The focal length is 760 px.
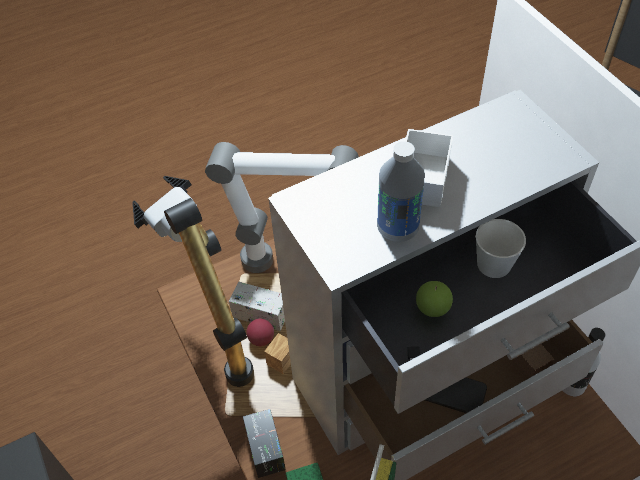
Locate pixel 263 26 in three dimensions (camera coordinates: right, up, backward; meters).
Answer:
(-0.283, 1.071, -3.793)

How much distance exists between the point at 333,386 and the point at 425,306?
0.271 meters

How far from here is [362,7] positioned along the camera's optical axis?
3861 mm

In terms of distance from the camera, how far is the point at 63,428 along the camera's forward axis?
8.250ft

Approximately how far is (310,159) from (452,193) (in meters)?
0.537

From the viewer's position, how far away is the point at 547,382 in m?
1.462

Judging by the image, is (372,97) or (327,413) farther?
(372,97)

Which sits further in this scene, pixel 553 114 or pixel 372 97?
pixel 372 97

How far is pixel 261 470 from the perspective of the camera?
5.319 feet

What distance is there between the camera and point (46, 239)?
300.7cm

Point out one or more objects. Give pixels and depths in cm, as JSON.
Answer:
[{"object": "box", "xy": [264, 443], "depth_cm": 161.8}, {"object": "block", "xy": [278, 354], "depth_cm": 175.8}]

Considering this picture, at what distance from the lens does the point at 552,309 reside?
120.9 centimetres

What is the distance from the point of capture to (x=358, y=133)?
3.309 meters

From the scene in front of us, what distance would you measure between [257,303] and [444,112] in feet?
6.040

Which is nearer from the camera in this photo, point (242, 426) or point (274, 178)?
point (242, 426)

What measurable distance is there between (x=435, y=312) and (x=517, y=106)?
16.56 inches

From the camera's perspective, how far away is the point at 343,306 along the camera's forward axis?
4.046 ft

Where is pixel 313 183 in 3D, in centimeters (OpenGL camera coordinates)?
(-1.1, 9.6, -128.9)
